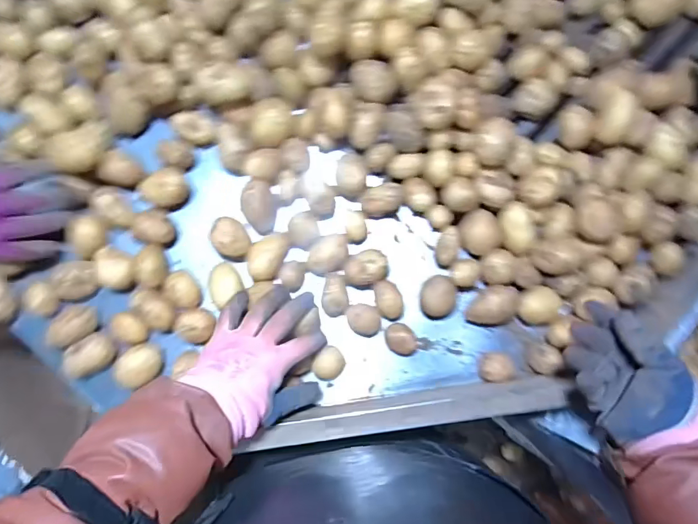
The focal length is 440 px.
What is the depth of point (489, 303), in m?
0.491
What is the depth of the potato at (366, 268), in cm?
51.1
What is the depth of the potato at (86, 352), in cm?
49.8
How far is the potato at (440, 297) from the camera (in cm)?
51.6
